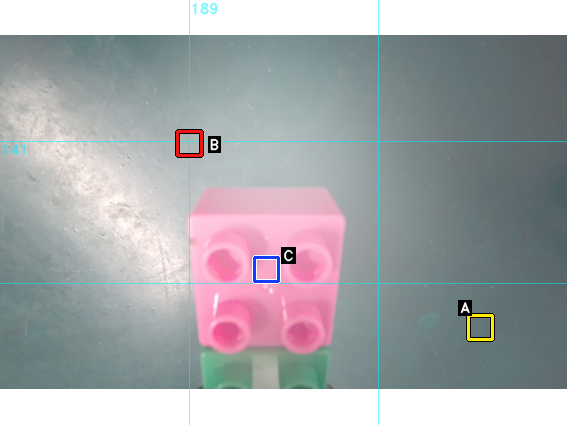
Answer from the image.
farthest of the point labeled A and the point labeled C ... The point labeled A.
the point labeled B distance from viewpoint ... 6 inches.
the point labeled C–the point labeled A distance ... 8 inches.
